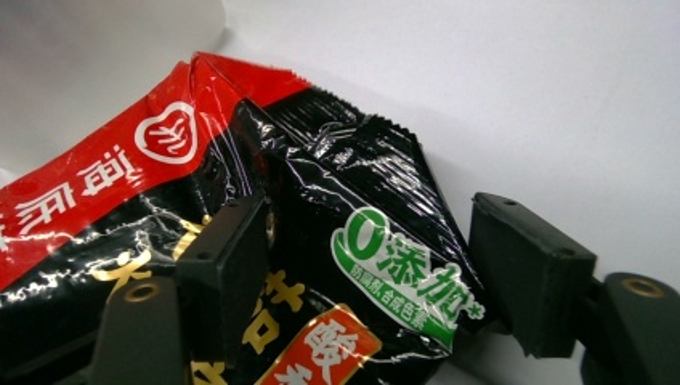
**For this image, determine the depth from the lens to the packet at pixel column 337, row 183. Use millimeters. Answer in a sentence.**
The range from the camera to the packet at pixel column 337, row 183 is 89 millimeters.

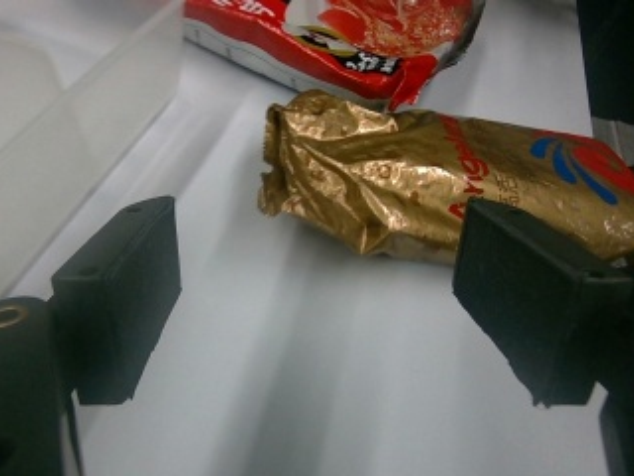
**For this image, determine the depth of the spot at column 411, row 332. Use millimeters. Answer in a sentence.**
The range from the camera to the spot at column 411, row 332 is 163 millimeters.

